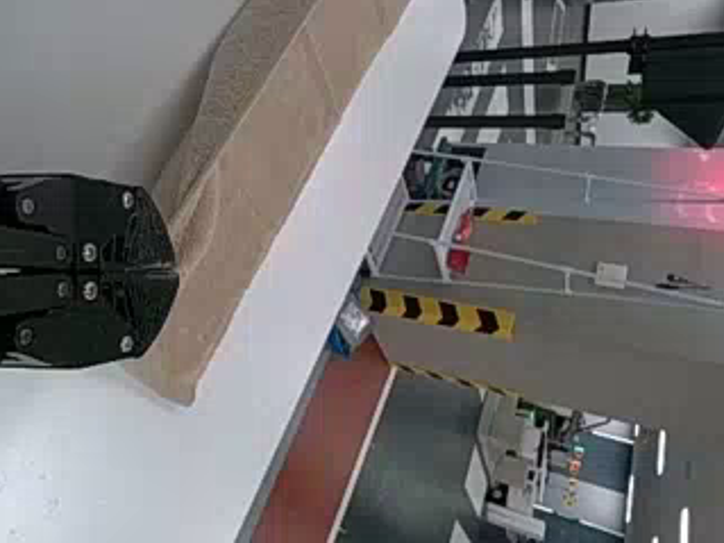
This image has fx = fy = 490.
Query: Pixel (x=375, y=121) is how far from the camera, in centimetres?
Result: 71.7 centimetres.
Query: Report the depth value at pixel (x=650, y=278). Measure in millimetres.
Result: 2207 millimetres.
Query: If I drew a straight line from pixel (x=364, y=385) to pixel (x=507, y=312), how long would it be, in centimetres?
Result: 100.8 centimetres.
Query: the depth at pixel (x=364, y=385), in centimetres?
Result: 289.4 centimetres.
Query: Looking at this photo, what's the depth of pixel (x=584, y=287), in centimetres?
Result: 227.4 centimetres.
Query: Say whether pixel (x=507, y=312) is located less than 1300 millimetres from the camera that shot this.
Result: No.
